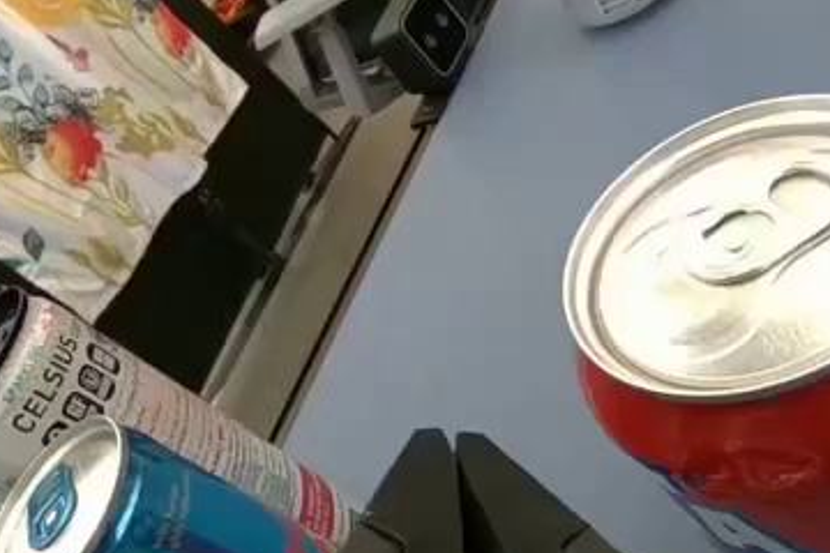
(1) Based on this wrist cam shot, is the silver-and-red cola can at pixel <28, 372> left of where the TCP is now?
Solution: Yes
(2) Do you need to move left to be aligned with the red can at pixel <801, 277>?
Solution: No
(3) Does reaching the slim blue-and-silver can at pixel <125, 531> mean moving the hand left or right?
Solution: Left
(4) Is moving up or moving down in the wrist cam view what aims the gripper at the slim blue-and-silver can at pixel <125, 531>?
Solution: Down
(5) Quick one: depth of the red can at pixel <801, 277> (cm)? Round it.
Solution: 10 cm
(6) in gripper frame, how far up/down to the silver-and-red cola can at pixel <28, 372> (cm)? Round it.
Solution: Down: 2 cm
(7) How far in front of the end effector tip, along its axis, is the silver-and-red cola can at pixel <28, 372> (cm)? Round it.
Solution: 8 cm
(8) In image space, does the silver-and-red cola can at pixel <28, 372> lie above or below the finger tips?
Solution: Above
